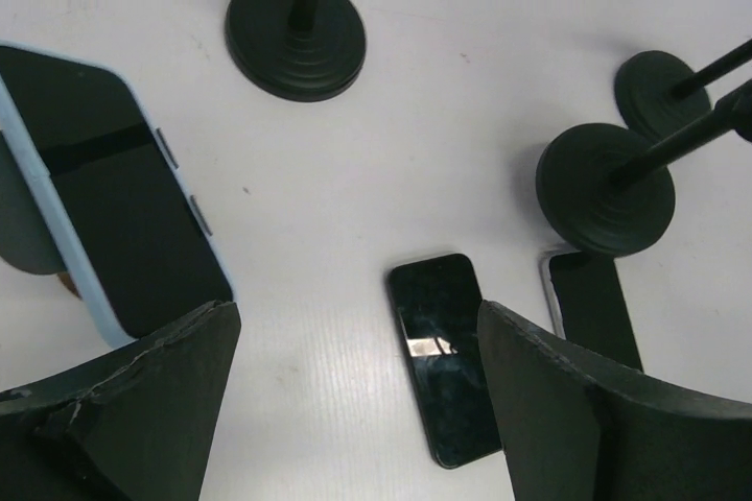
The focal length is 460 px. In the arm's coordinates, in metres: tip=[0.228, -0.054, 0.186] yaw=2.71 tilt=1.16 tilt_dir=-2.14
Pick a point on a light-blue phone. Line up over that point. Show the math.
Light-blue phone: pixel (99, 188)
Going straight down, the gripper lands at: (287, 344)
Offset right in the picture ~ -0.101 m
Offset up in the picture ~ 0.060 m
Picture right, in the arm's axes = (cos(yaw), sin(yaw)) = (cos(2.71), sin(2.71)) = (-0.908, 0.418)
Picture up, in the arm's axes = (-sin(yaw), cos(yaw)) = (-0.418, -0.908)
Move = offset right * picture right + offset up * picture up = -0.101 * (-0.908, 0.418) + 0.060 * (-0.418, -0.908) = (0.067, -0.097) m
Goal = tip + move = (0.228, -0.054) + (0.067, -0.097) = (0.295, -0.151) m
Distance to move = sqrt(0.067**2 + (-0.097)**2) = 0.118 m
Lined up before the move (within 0.02 m)? 0.118 >= 0.02, so no
